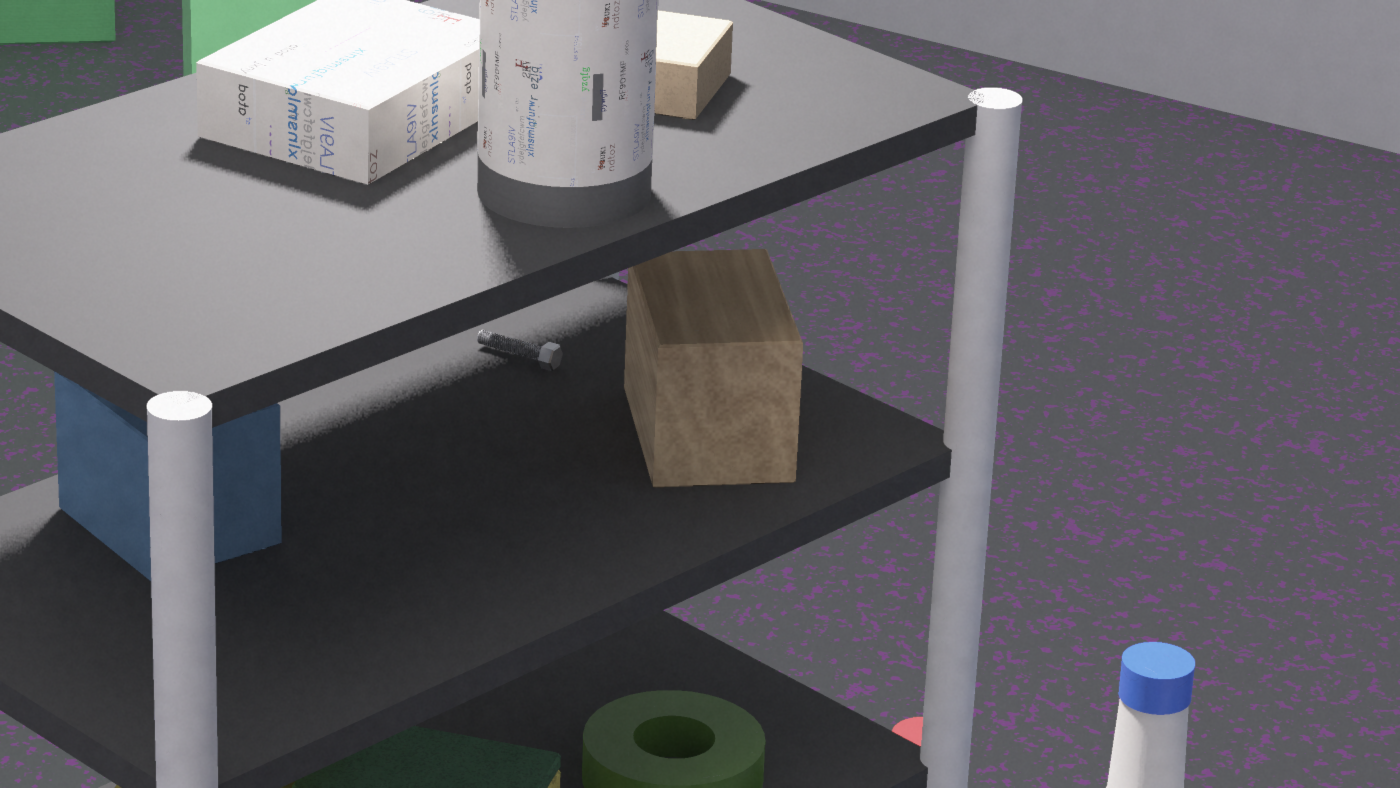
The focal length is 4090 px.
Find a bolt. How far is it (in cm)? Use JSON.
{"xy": [524, 349], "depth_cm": 159.8}
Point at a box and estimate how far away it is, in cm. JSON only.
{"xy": [344, 86], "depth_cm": 140.1}
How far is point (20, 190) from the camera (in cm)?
138.4
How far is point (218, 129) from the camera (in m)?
1.424
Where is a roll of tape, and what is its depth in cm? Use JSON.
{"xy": [672, 730], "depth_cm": 160.6}
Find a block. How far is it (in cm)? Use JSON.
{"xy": [713, 369], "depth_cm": 149.2}
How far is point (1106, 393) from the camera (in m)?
4.168
